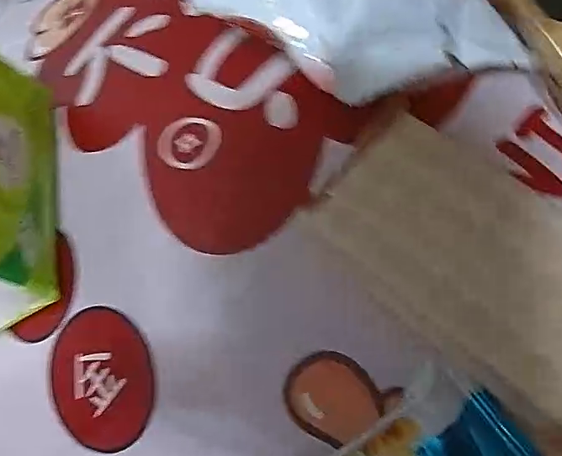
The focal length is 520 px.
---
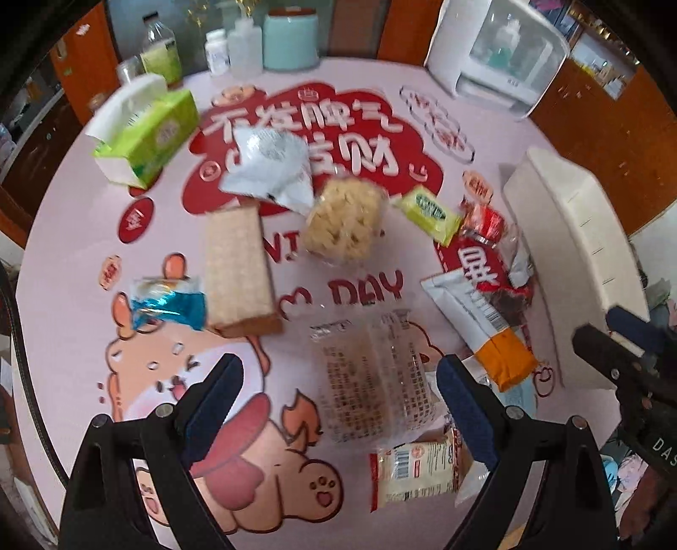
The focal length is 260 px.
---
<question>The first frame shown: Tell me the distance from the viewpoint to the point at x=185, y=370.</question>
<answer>18.2 cm</answer>
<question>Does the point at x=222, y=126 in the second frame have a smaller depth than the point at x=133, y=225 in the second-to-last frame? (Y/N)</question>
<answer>N</answer>
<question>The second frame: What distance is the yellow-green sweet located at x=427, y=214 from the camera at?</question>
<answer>25.3 cm</answer>
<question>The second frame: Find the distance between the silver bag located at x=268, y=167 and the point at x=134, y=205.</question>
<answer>19.2 cm</answer>
